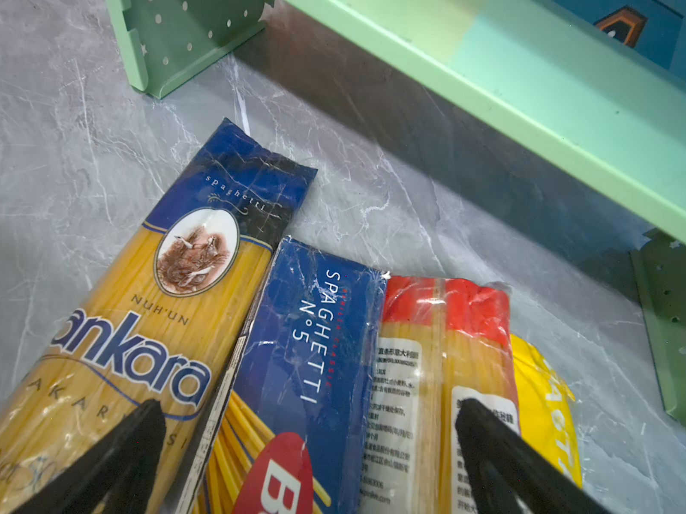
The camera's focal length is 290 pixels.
1. Which of the two, the surface at [329, 201] or the surface at [506, 330], is further from the camera?
The surface at [329, 201]
2. So how far away from us is the surface at [193, 391] in this picture (centimetres)?
~12.7 centimetres
3. From where the camera stands, is the surface at [317, 431] or the surface at [491, 491] closer?
The surface at [491, 491]
4. Could you check if the surface at [651, 217] is closer to the camera than 7 centimetres? (yes/no)
No
5. Can you estimate how far the surface at [491, 491] is from the surface at [651, 217] (centimetres)?
~13.9 centimetres
6. How far from the camera would you say the surface at [133, 372] is (centimetres)?
~11.7 centimetres
